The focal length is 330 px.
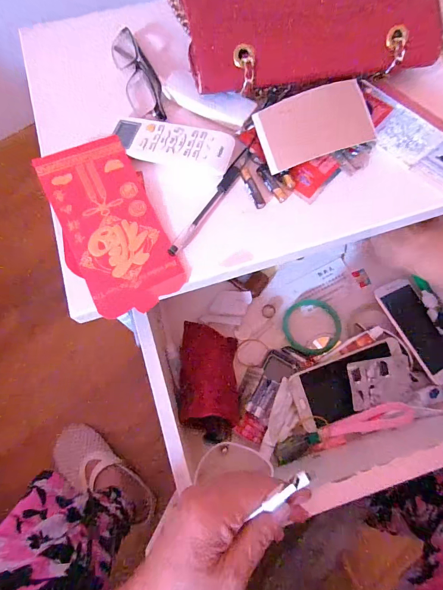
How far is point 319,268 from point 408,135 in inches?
7.60

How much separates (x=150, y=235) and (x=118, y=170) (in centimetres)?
7.5

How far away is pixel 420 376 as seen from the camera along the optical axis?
40.7 cm

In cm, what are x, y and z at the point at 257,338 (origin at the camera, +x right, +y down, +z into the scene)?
(4.8, 5.8, 44.4)

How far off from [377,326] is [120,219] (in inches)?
13.22

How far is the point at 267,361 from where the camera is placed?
1.372 ft

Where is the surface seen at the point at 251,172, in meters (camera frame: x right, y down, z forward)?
(0.030, -0.123, 0.334)

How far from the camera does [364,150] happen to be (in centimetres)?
34.2

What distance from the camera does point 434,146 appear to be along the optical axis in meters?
0.338

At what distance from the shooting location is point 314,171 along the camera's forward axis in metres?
0.339

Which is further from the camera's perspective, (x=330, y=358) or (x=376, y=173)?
(x=330, y=358)

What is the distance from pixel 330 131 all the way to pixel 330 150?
2.0 centimetres

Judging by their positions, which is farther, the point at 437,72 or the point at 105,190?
the point at 437,72

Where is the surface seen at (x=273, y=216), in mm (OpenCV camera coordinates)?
(51, -77, 326)

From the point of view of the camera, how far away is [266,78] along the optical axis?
1.232 ft

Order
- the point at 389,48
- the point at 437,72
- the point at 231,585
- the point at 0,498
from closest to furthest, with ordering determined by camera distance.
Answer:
1. the point at 231,585
2. the point at 389,48
3. the point at 437,72
4. the point at 0,498

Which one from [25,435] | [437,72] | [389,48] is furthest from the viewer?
[25,435]

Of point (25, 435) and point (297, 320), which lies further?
point (25, 435)

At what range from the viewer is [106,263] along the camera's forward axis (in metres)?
0.306

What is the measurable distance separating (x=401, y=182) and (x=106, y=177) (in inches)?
11.54

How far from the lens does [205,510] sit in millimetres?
219

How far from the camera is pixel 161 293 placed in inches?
11.72

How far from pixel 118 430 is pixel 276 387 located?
434 millimetres
